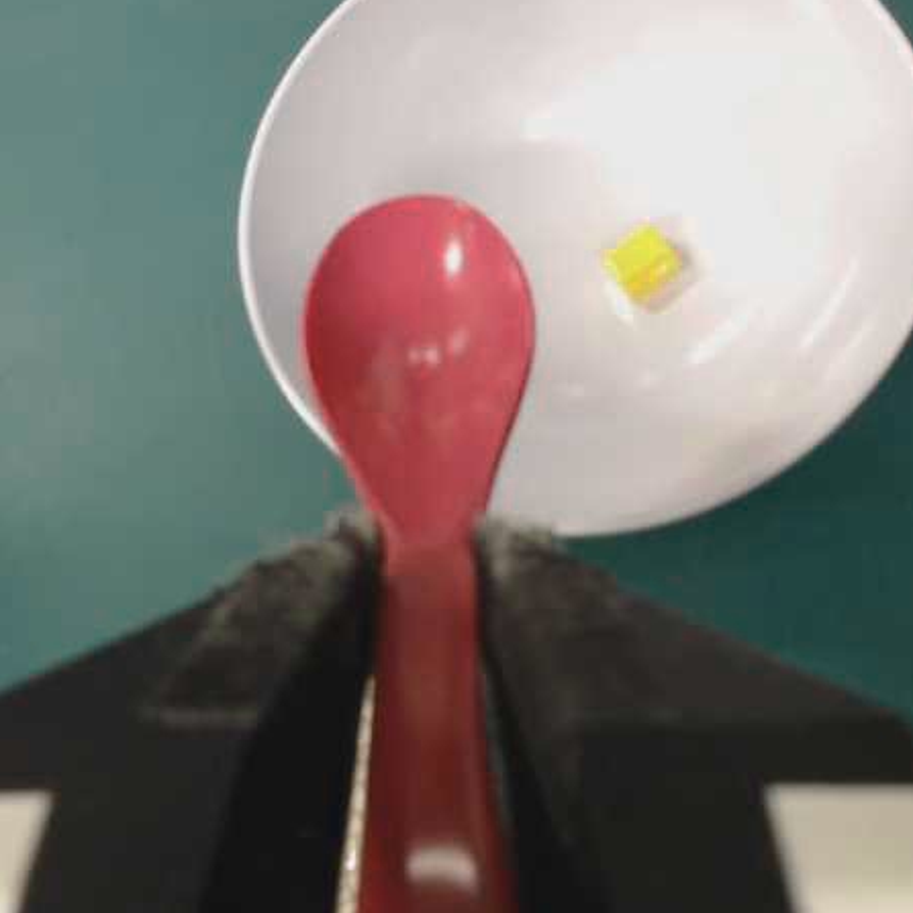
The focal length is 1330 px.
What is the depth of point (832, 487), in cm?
32.2
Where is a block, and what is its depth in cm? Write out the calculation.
Position in the image: (642, 264)
Endpoints: (624, 241), (665, 288)
Span in the image = √((665 − 624)² + (288 − 241)²) = 62 px
Actual span ≈ 1.6 cm
Depth = focal length × actual span ÷ span in the image = 1330 × 1.6 ÷ 62 = 34.3 cm
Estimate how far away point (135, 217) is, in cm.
38.3
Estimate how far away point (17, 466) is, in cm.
37.0
